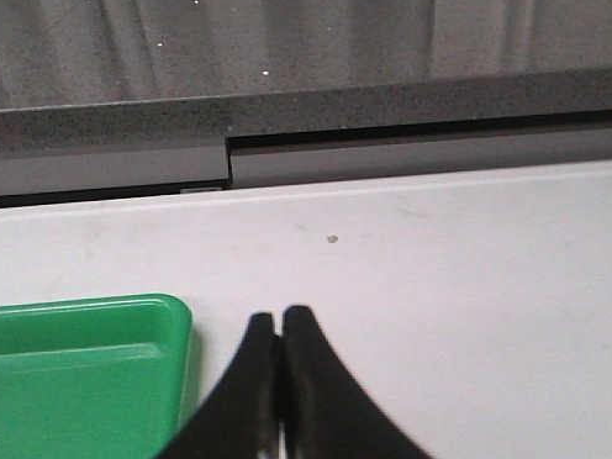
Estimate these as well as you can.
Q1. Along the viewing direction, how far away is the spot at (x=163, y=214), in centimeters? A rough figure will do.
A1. 54 centimeters.

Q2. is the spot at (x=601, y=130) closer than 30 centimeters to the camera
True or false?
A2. False.

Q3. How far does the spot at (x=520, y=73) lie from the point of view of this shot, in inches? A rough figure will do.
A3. 20 inches.

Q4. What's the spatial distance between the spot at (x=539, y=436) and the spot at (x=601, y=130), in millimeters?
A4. 334 millimeters.

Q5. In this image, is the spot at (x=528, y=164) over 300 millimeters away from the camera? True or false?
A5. True.

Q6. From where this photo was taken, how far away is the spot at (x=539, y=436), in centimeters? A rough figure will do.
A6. 34 centimeters.

